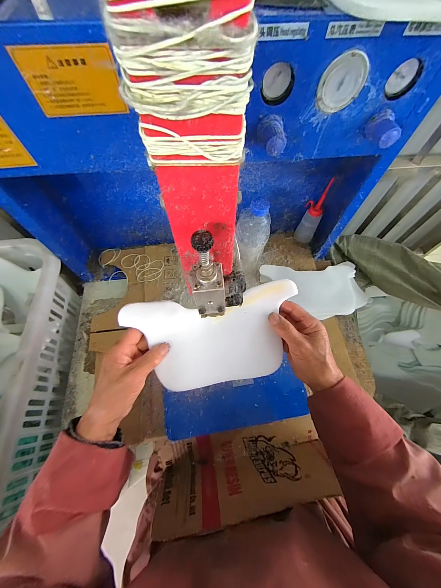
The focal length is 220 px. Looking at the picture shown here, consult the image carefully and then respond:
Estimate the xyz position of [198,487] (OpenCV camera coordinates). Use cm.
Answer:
(-4.2, 36.4, 41.5)

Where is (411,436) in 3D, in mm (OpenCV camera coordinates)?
(482, 360, 555)

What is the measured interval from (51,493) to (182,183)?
33.7 cm

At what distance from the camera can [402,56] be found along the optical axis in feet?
0.857

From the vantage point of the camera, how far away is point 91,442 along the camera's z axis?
10.18 inches

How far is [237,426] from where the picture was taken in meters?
0.453

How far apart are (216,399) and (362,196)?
51.3cm

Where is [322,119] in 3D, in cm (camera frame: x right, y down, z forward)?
(14.2, -24.5, 30.8)

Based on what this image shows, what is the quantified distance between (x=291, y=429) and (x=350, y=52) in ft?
2.050

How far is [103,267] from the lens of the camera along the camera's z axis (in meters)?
0.623

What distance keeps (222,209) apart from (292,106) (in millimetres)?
227

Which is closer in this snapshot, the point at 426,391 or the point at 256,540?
the point at 256,540

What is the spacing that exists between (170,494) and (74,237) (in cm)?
61.0

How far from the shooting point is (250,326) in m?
0.346

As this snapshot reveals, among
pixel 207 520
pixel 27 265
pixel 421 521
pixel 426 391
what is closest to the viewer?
pixel 421 521

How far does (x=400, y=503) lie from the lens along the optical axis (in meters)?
0.247

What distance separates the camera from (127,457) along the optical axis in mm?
312

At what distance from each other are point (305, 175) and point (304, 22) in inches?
12.08

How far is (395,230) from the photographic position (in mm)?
814

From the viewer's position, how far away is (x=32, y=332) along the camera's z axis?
0.415 m

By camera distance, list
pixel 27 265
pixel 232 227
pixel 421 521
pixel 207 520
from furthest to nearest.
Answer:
pixel 27 265, pixel 207 520, pixel 421 521, pixel 232 227

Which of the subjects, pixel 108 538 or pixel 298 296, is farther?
pixel 108 538

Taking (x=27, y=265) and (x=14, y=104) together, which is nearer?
(x=14, y=104)
